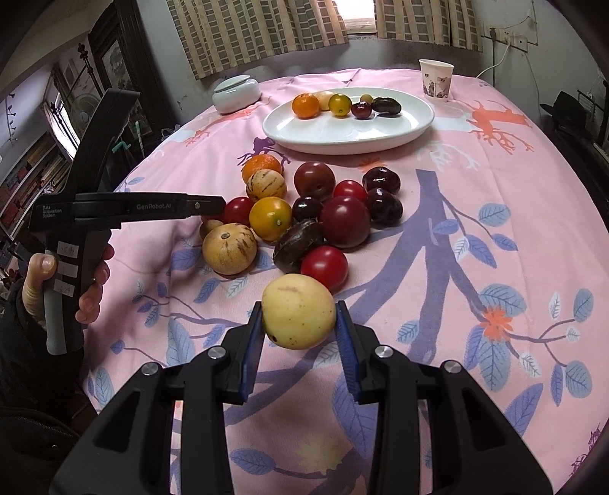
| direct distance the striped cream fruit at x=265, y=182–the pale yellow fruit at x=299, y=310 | 6in |
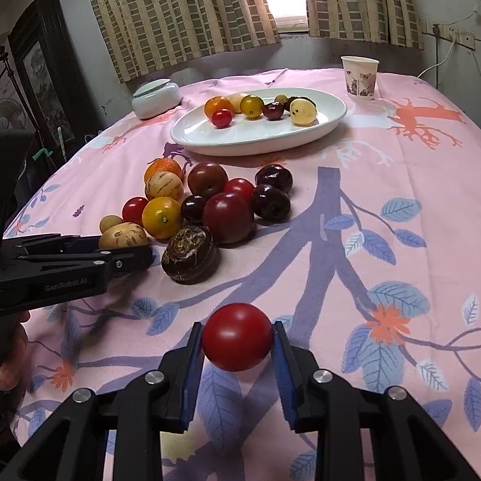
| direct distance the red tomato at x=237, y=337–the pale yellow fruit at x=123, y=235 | 6in |
